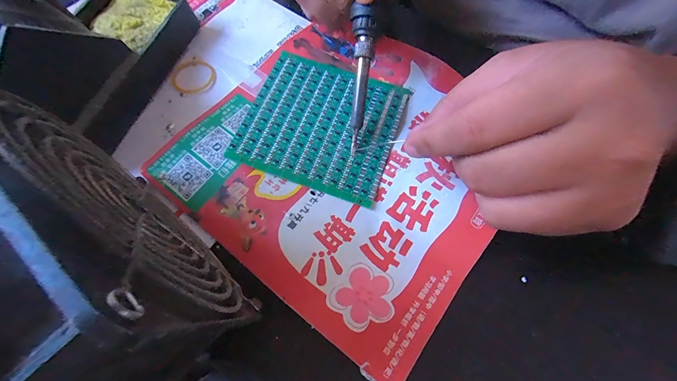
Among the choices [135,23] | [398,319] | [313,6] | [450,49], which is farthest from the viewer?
[450,49]

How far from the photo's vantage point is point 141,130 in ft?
0.664

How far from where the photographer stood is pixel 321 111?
0.203 m

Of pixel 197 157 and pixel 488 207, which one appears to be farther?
pixel 197 157

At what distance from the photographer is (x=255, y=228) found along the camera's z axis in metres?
0.175

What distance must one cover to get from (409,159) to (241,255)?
0.393 feet

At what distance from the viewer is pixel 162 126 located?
0.665 ft

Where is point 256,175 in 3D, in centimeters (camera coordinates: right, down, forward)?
(-5.3, -1.0, 18.6)

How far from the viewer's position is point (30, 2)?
14.8 cm

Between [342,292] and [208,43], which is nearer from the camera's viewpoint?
[342,292]

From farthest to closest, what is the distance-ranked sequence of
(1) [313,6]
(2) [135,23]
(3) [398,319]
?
(2) [135,23]
(1) [313,6]
(3) [398,319]

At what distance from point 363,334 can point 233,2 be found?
0.908ft

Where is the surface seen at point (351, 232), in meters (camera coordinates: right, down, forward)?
(0.008, 0.025, 0.173)

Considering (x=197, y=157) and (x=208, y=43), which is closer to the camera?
(x=197, y=157)

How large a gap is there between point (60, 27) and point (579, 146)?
253mm

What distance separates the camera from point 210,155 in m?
0.190

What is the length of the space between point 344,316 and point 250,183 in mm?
98

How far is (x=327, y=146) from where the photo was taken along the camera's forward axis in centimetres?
19.3

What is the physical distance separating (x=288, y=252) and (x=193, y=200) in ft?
0.231

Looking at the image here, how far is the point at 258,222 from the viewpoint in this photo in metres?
0.176

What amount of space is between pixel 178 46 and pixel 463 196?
234 mm

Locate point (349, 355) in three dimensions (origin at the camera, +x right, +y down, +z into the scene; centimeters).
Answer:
(0.6, 8.5, 15.1)

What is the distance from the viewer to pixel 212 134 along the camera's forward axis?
196 mm
